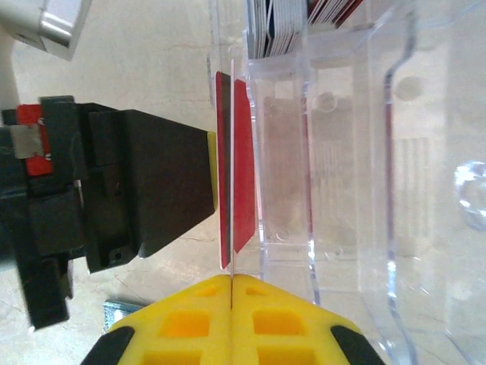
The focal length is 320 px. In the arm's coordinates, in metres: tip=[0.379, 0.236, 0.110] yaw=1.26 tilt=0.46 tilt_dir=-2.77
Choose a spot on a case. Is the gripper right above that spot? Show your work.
Case: pixel (350, 181)
Spot straight below the gripper: (280, 216)
Gap right in the image ≈ 0.037 m
Gap up in the image ≈ 0.021 m
Image right, in the arm's axes = (cos(yaw), sin(yaw)) = (cos(1.26), sin(1.26)) = (0.306, 0.952)
Image up, in the arm's axes = (-sin(yaw), cos(yaw)) = (-0.952, 0.306)
Move = gap right × image right + gap up × image up = 0.037 × (0.306, 0.952) + 0.021 × (-0.952, 0.306) = (-0.009, 0.042) m
New position = tip + move = (0.379, 0.236) + (-0.009, 0.042) = (0.370, 0.278) m
Distance to move = √((-0.009)² + 0.042²) = 0.043 m
Lined up (within 0.02 m)? 0.043 ≥ 0.02, so no
